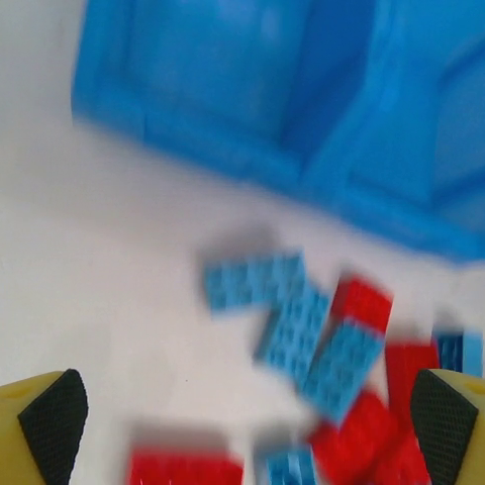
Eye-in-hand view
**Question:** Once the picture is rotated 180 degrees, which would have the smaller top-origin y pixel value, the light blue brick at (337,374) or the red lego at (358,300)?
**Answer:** the light blue brick

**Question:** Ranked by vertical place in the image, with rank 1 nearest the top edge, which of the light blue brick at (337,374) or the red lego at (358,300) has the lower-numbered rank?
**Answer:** the red lego

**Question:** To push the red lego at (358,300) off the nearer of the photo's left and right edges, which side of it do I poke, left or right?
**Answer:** left

